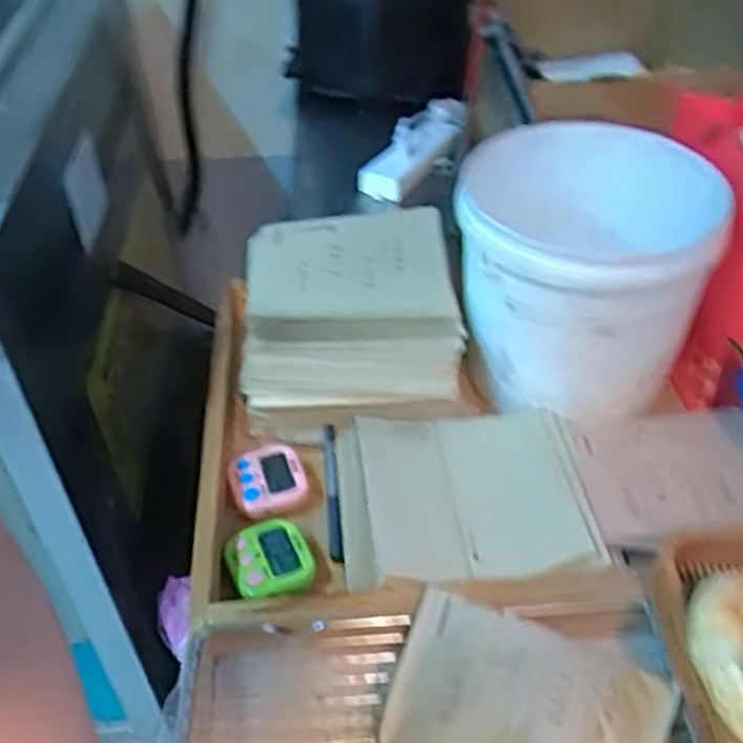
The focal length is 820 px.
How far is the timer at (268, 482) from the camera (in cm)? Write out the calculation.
Edges: (231, 495), (305, 470)
Actual span ≈ 6.3 cm
Span in the image = sqrt((305 - 231)^2 + (495 - 470)^2) = 78 px
Depth = focal length * actual span / span in the image = 820 * 6.3 / 78 = 66.2 cm
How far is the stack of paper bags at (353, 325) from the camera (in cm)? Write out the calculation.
Edges: (245, 333), (466, 333)
Actual span ≈ 19.9 cm
Span in the image = 466 - 245 = 221 px
Depth = focal length * actual span / span in the image = 820 * 19.9 / 221 = 73.8 cm
